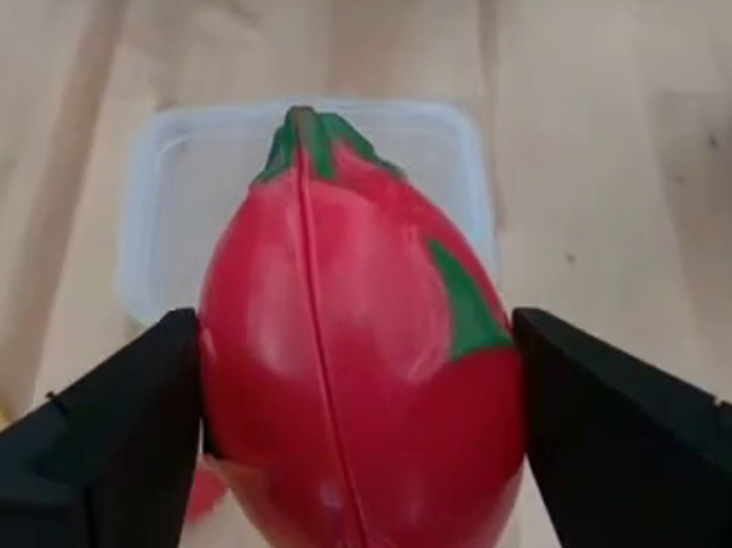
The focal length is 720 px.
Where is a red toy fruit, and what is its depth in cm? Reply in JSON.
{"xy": [360, 358], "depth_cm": 8.4}
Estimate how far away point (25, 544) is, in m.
0.049
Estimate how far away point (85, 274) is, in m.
0.388
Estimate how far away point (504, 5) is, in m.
0.465
